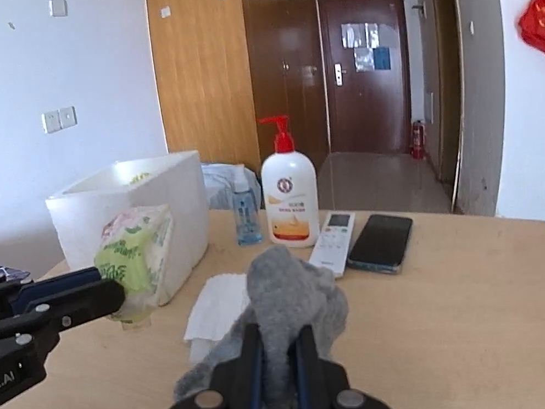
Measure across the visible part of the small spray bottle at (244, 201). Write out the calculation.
True size ≈ 13.0 cm
Opposite edges: (239, 165), (250, 245)
Apparent size = √((250 - 239)² + (245 - 165)²) = 81 px
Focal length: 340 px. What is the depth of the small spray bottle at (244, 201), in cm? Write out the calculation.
Depth = focal length × true size / apparent size = 340 × 13.0 / 81 = 54.6 cm
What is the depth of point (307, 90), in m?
2.91
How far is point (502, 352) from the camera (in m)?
0.28
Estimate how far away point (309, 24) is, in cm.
294.5
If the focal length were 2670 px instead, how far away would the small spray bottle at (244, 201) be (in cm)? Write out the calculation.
Depth = focal length × true size / apparent size = 2670 × 13.0 / 81 = 428.5 cm
